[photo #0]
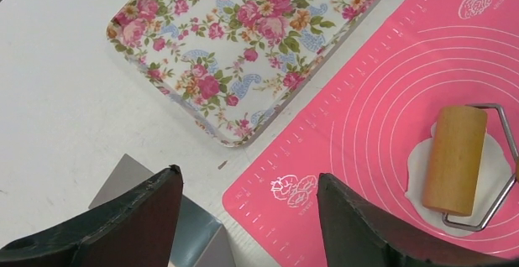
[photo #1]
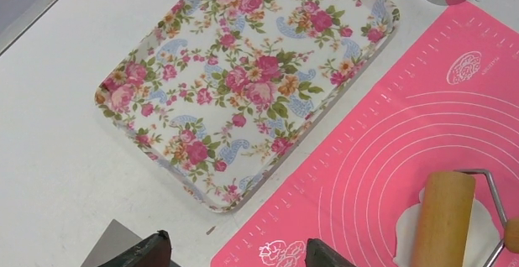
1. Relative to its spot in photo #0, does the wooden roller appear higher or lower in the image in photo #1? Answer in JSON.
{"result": "lower"}
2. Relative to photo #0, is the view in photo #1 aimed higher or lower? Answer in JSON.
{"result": "higher"}
